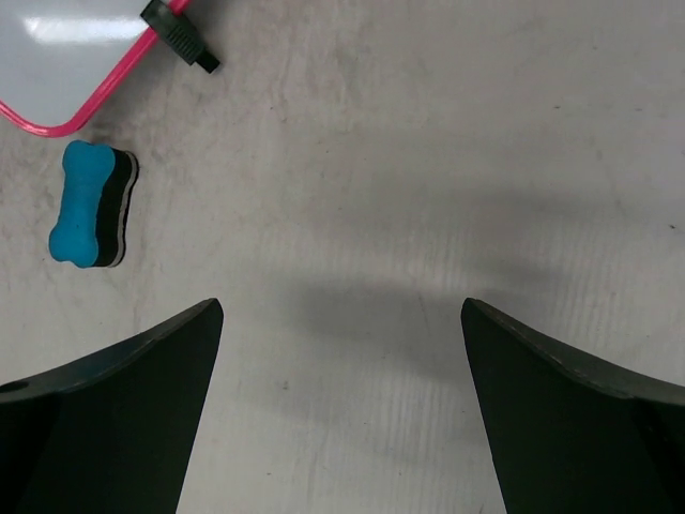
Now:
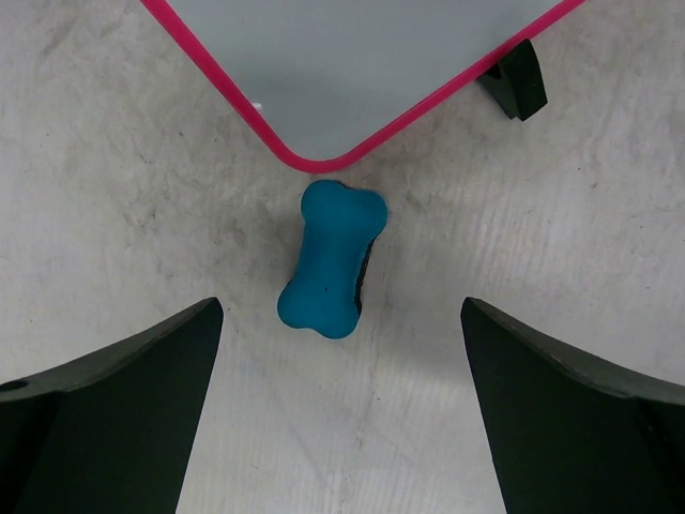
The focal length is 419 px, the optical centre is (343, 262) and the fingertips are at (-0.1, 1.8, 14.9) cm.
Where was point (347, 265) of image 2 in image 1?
[89, 204]
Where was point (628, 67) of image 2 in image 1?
[299, 18]
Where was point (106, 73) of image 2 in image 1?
out of view
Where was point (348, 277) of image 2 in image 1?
[90, 214]
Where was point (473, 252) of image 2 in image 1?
[200, 192]
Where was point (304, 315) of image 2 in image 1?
[64, 250]
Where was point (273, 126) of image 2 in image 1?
[8, 104]
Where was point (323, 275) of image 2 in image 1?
[73, 215]
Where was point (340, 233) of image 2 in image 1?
[83, 180]
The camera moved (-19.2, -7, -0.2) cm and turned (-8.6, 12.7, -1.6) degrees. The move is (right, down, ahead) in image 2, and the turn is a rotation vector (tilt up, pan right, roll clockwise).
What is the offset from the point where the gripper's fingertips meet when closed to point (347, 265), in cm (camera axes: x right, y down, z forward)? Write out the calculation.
Match in image 1: (89, 204)
Lens distortion: small
Corrected for the turn = (89, 204) rotated by (8.6, -12.7, 1.6) degrees = (-72, 110)
Parallax in x = -72 - 347 = -419 px
Pixels from centre = -72 - 343 = -415 px
Depth = (focal length * move right - pixels from centre * move ahead) / parallax = (419 * (-19.2) - (-415) * (-0.2)) / (-419) = (-8044.8 - 83) / (-419) = -8127.8 / (-419) = 19.4 cm
Right of the camera = (x - centre x) * depth / focal length = (347 - 343) * 19.4 / 419 = 0.2 cm
Down from the camera = (y - centre y) * depth / focal length = (265 - 262) * 19.4 / 419 = 0.1 cm
From the fingertips = (right, down, depth) - fingertips = (0.2, 0.1, 19.4) - (-0.1, 1.8, 14.9) = (0.3, -1.7, 4.5) cm
Between the fingers? no
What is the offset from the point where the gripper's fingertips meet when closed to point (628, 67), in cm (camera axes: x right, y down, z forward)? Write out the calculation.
Match in image 1: (299, 18)
Lens distortion: small
Corrected for the turn = (299, 18) rotated by (8.6, -12.7, 1.6) degrees = (199, -94)
Parallax in x = 199 - 628 = -429 px
Pixels from centre = 199 - 343 = -144 px
Depth = (focal length * move right - pixels from centre * move ahead) / parallax = (419 * (-19.2) - (-144) * (-0.2)) / (-429) = (-8044.8 - 28.8) / (-429) = -8073.6 / (-429) = 18.8 cm
Right of the camera: about 13.0 cm
Down from the camera: about -8.9 cm
From the fingertips = (right, down, depth) - fingertips = (13.0, -8.9, 18.8) - (-0.1, 1.8, 14.9) = (13.1, -10.7, 3.9) cm
Between the fingers? no
